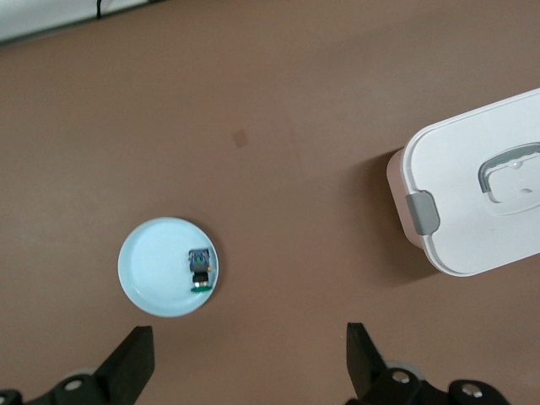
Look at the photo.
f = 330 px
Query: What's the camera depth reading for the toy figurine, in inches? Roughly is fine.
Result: 23 inches
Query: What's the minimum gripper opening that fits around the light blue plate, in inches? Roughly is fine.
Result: 7 inches
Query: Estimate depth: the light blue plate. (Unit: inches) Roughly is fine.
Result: 24 inches
